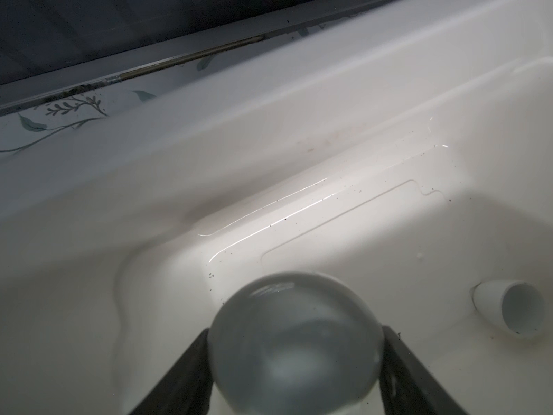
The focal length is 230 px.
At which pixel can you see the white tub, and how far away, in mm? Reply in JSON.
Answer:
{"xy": [358, 180], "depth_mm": 224}

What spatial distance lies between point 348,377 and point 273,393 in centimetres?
2.7

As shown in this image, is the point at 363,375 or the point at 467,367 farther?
the point at 467,367

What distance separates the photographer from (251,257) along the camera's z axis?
22.2cm

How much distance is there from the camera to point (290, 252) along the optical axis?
22.1 centimetres

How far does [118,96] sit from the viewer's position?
241mm

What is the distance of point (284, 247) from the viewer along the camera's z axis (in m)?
0.22

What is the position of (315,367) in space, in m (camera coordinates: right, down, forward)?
(0.014, 0.053, 0.082)

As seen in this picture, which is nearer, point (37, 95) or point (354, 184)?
point (354, 184)

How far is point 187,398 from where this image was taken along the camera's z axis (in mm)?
72

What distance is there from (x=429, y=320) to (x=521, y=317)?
7.0 centimetres

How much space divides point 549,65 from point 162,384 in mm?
204

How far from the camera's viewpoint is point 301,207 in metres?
0.22

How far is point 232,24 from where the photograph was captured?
0.26 m

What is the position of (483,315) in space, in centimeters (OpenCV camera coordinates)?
(20.6, 10.1, 21.5)

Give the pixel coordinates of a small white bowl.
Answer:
(293, 312)

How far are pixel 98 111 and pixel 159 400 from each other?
263 millimetres

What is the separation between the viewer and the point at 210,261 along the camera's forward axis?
22.2 cm

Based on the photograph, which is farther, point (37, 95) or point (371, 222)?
point (37, 95)
